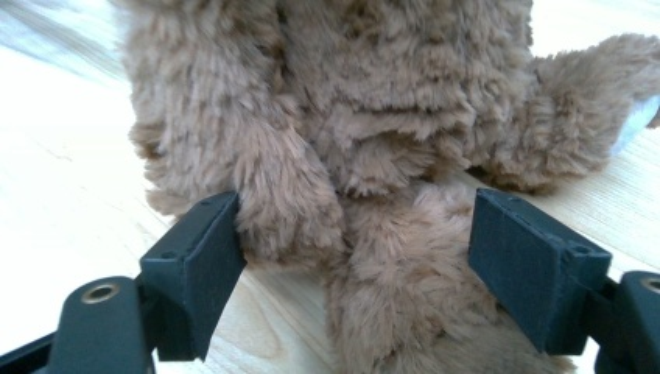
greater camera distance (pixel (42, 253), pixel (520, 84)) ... pixel (42, 253)
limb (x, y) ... (284, 203)
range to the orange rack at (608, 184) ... not in this picture
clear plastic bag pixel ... not found
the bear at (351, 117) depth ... 104 millimeters
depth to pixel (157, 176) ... 96 millimeters
